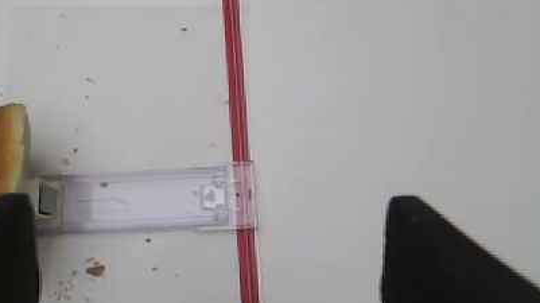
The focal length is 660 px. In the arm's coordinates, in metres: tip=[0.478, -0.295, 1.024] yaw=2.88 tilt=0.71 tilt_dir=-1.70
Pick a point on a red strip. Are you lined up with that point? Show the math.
Red strip: pixel (248, 253)
Going straight down, the gripper lands at: (258, 274)
Gap right in the picture ≈ -0.005 m
Gap up in the picture ≈ 0.011 m
Picture right, in the arm's axes = (cos(yaw), sin(yaw)) = (cos(2.88), sin(2.88)) = (-0.966, 0.259)
Picture up, in the arm's axes = (-sin(yaw), cos(yaw)) = (-0.259, -0.966)
Move = gap right × picture right + gap up × picture up = -0.005 × (-0.966, 0.259) + 0.011 × (-0.259, -0.966) = (0.002, -0.012) m
New position = tip + move = (0.478, -0.295) + (0.002, -0.012) = (0.480, -0.307) m
Length of the move = √(0.002² + (-0.012)²) = 0.012 m
Lined up (within 0.02 m)? 0.012 < 0.02, so yes
